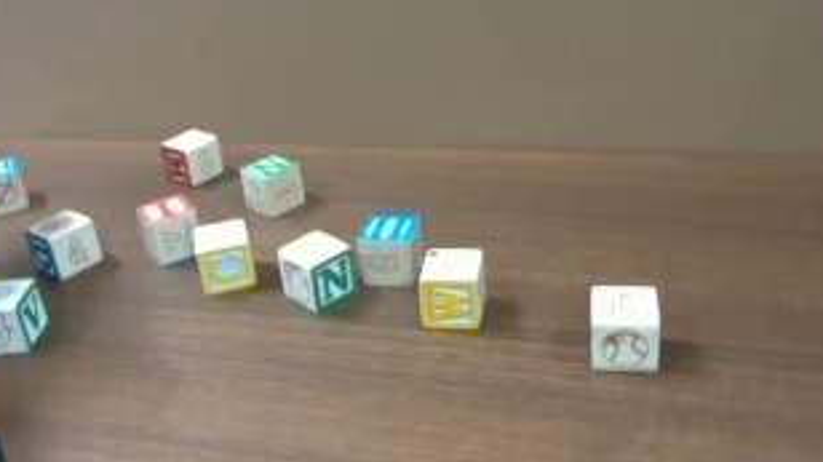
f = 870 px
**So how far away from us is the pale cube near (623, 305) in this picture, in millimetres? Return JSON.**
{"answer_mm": 398}

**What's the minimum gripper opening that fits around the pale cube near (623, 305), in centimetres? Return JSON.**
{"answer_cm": 3.0}

